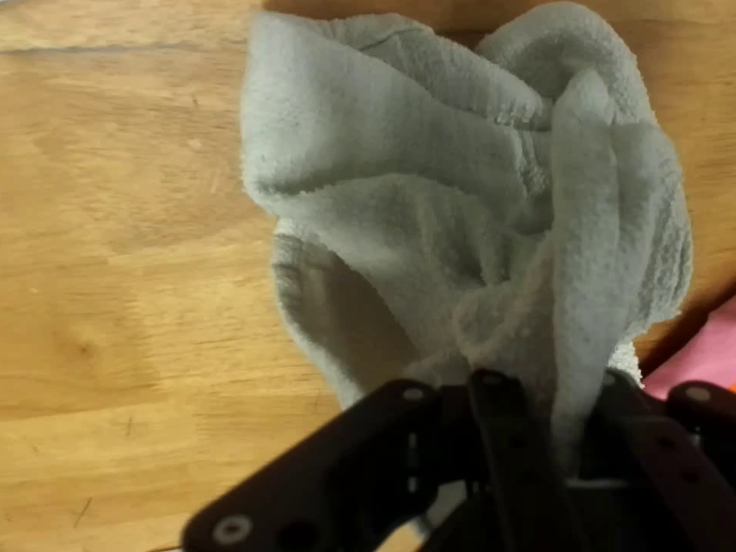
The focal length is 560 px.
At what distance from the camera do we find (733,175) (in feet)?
0.78

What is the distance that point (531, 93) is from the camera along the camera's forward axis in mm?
172

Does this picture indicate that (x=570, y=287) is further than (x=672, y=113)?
No

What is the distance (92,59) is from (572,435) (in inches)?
7.59

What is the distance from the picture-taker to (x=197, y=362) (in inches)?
10.34

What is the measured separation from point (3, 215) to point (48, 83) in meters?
0.06

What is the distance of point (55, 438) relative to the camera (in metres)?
0.28

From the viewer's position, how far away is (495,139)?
0.572ft

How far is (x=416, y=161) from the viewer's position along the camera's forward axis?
0.18 metres

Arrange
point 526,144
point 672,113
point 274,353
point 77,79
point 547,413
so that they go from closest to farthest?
point 547,413
point 526,144
point 77,79
point 672,113
point 274,353

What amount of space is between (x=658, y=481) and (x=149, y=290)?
0.21 meters

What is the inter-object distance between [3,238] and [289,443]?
0.15 meters

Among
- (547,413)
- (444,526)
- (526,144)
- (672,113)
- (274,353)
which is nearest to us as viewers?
(444,526)

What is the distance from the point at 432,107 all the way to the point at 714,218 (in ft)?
0.52

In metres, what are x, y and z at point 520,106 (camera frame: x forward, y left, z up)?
(0.171, -0.047, 0.053)

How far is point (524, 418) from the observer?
103 millimetres

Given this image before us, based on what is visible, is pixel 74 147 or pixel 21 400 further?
pixel 21 400

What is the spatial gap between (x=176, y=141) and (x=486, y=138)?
0.12m

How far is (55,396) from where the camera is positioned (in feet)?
0.87

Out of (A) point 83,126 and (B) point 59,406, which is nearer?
(A) point 83,126

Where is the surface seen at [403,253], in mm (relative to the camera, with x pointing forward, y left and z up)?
(179, -12, 7)

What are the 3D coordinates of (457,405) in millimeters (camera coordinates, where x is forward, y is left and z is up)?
(122, -20, -28)

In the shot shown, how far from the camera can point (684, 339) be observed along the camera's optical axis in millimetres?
281
